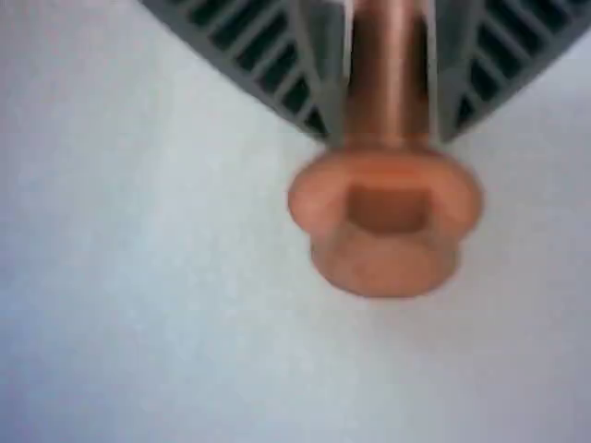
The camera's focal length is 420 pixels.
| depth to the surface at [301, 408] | 15 centimetres |
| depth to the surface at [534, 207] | 11 centimetres |
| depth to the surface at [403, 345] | 14 centimetres |
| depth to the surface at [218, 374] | 14 centimetres |
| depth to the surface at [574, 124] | 10 centimetres |
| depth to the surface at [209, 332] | 14 centimetres |
